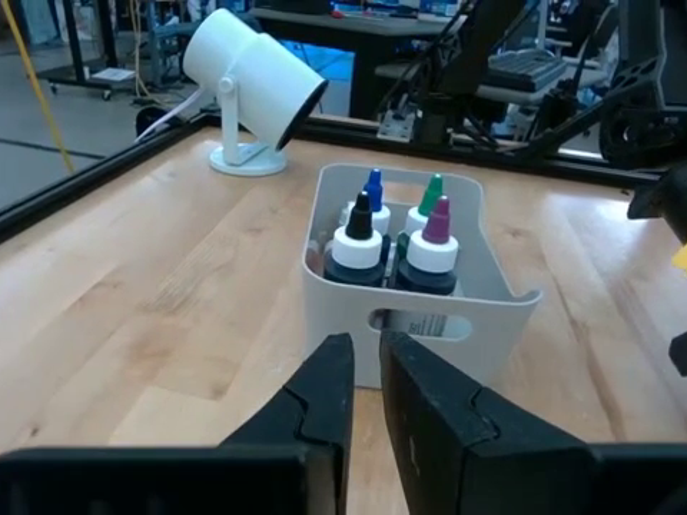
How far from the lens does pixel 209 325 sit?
34.1 cm

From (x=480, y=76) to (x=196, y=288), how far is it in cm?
49.7

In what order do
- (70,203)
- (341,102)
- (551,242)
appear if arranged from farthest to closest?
(341,102) → (551,242) → (70,203)

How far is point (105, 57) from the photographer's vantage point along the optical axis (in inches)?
151.56

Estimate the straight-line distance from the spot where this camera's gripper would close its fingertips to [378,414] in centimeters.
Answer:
19.7

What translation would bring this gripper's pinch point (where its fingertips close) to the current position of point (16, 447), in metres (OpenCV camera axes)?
(-0.181, 0.082, 0.128)

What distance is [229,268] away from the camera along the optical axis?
41.1 cm

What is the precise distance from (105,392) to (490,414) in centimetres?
27.7

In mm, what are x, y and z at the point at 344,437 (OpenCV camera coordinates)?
(0, 25, 64)

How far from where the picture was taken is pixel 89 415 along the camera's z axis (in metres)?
0.262

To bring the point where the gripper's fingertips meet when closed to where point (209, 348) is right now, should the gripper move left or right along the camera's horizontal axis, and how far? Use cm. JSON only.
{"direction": "left", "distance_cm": 9.9}

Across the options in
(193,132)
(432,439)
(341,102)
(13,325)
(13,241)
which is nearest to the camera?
(432,439)

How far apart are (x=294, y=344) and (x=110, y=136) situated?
10.343ft

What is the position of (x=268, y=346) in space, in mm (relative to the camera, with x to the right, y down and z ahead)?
(-54, 64, 330)

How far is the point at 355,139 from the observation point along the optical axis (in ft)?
2.478

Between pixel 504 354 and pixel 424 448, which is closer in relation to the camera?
pixel 424 448

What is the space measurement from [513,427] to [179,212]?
1.568 ft

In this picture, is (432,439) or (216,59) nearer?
(432,439)

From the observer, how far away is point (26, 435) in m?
0.245

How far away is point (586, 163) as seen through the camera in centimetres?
76.0

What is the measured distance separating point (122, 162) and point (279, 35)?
0.804 metres

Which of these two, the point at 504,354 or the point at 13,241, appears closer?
the point at 504,354

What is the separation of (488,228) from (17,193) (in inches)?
95.99

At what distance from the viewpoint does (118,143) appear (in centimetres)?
288.7

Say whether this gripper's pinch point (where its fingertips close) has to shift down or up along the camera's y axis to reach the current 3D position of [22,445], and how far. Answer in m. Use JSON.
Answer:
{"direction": "down", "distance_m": 0.082}

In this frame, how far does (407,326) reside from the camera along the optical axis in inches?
10.83

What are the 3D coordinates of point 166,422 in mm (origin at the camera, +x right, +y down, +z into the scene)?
(-104, 97, 265)
